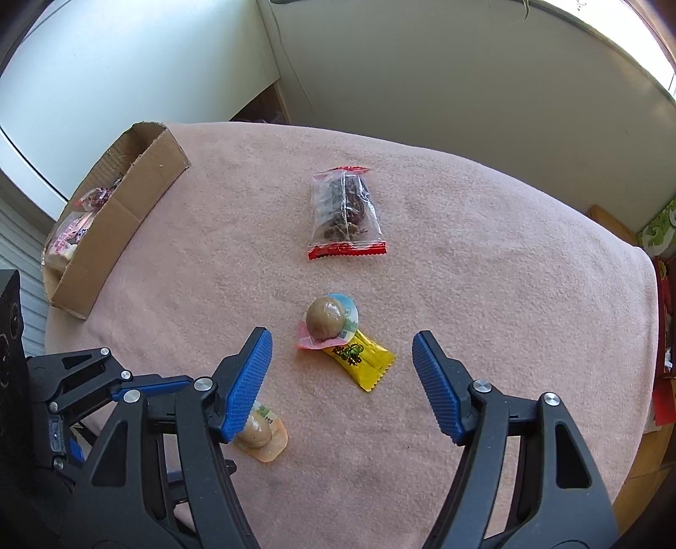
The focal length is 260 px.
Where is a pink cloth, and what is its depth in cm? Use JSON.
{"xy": [527, 292], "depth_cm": 15.4}
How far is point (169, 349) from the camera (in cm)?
17.5
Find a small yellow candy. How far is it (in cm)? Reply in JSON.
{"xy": [367, 361], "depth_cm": 15.1}
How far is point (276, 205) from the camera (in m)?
0.219
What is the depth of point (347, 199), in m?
0.179
